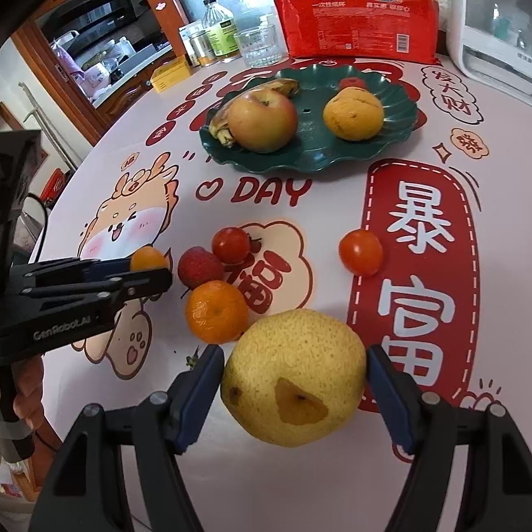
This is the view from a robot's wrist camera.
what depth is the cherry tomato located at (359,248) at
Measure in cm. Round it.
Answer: I'd say 15 centimeters.
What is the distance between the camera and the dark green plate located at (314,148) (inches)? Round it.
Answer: Close to 8 inches.
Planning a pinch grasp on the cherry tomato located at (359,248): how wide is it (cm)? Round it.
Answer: About 3 centimeters.
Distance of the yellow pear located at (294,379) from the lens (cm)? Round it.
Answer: Somewhere near 9 centimeters.
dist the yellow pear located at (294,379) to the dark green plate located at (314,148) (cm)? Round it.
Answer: Roughly 20 centimeters in a straight line.
